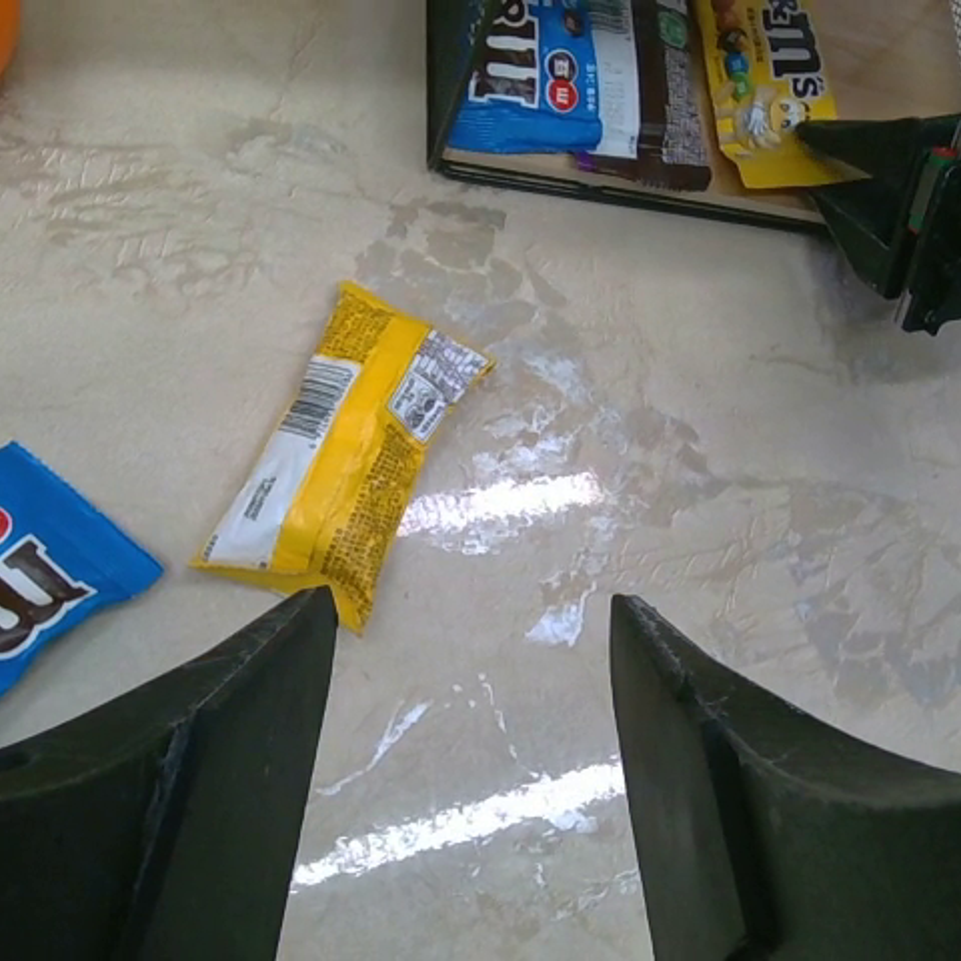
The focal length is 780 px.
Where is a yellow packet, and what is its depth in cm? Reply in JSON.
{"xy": [311, 521], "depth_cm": 25.2}
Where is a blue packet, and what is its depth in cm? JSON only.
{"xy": [5, 561], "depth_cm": 23.3}
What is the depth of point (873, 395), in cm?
36.8
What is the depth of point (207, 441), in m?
0.271
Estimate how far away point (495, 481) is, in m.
0.301
